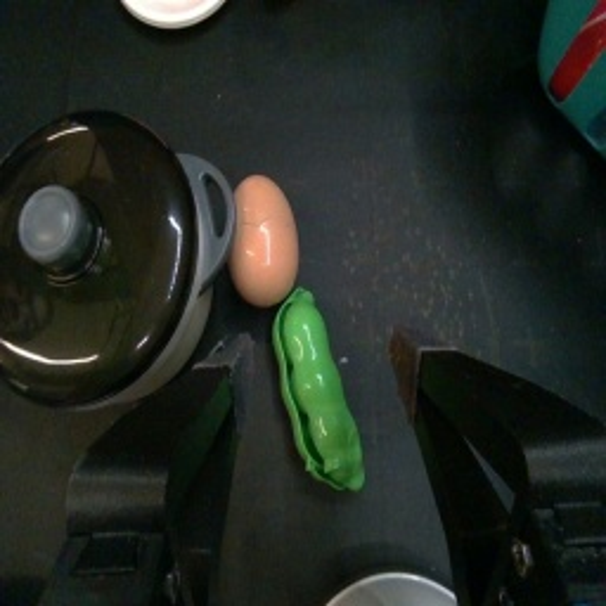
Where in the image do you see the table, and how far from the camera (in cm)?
[450, 190], 25.6 cm
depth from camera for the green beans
19.9 cm
